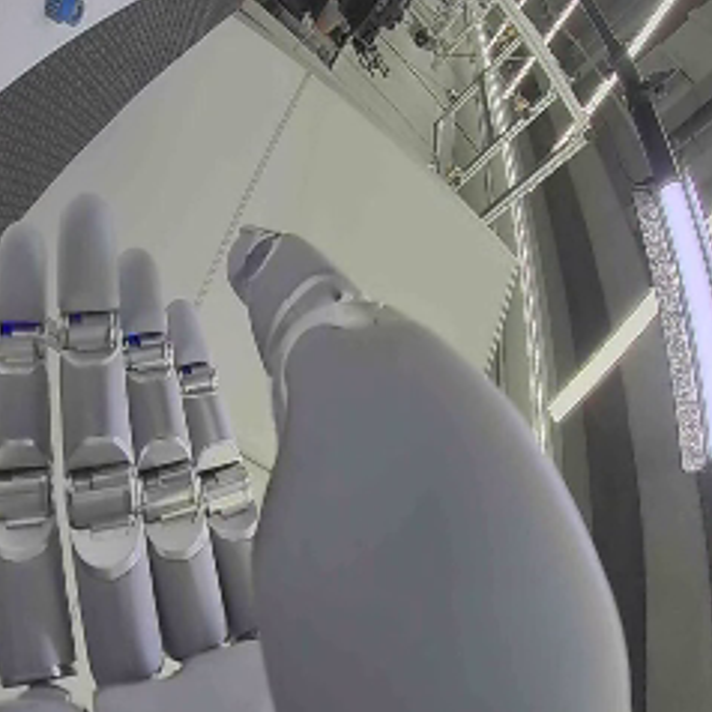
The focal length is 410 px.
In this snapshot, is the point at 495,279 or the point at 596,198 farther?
the point at 596,198

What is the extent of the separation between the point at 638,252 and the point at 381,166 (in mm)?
1876

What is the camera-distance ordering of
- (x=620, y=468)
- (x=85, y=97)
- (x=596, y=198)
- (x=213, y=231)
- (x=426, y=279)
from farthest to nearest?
1. (x=596, y=198)
2. (x=620, y=468)
3. (x=426, y=279)
4. (x=213, y=231)
5. (x=85, y=97)

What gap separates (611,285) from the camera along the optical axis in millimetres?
2343

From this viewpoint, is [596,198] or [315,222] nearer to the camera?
[315,222]

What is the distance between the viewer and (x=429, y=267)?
1511 millimetres

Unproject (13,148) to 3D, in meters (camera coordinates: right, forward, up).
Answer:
(-0.276, 0.242, 0.147)

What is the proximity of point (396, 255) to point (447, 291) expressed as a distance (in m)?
0.243

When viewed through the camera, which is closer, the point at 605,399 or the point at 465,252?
the point at 465,252

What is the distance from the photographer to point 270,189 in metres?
1.268

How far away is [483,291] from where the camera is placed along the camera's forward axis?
1.615 meters

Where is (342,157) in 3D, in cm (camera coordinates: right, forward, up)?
(-3.7, 134.5, 55.1)

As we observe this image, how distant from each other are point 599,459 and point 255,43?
7.948ft

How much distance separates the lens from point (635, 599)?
1.706 m

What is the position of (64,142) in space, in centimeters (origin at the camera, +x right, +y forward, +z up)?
(-29.5, 33.0, 18.7)

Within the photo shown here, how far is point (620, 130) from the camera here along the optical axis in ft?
8.322

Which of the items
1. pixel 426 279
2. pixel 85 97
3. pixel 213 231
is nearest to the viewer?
pixel 85 97

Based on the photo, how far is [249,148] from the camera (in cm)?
122.3

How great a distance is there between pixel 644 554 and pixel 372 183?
1999 mm

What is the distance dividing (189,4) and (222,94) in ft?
2.664

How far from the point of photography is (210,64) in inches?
44.43

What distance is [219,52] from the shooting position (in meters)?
1.134

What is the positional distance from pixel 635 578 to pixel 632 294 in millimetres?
1313
